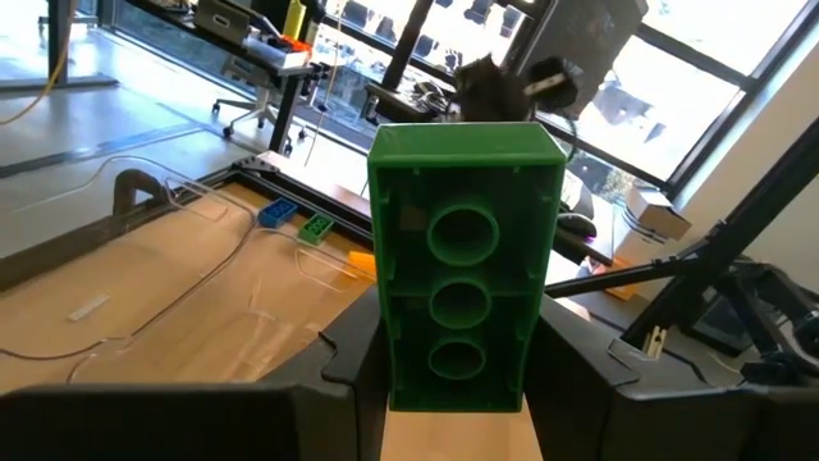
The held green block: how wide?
3.2 cm

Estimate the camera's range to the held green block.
7.5 cm

